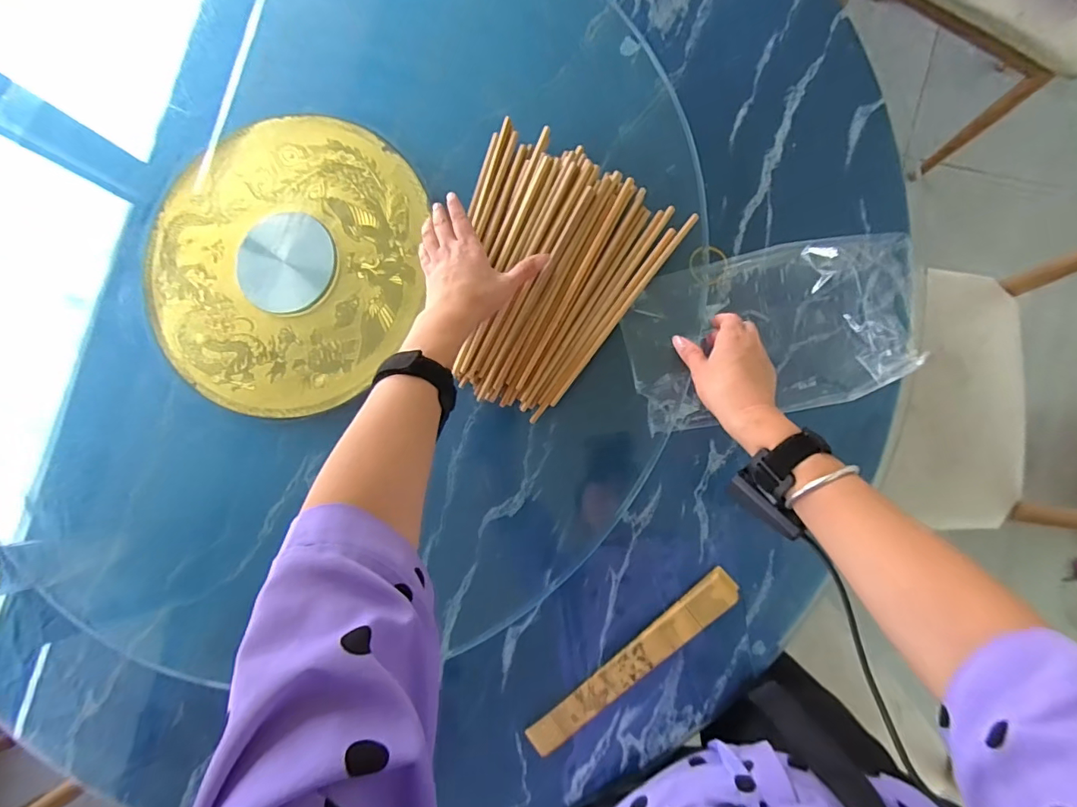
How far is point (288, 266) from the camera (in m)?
0.598
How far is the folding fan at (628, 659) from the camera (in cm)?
53.4
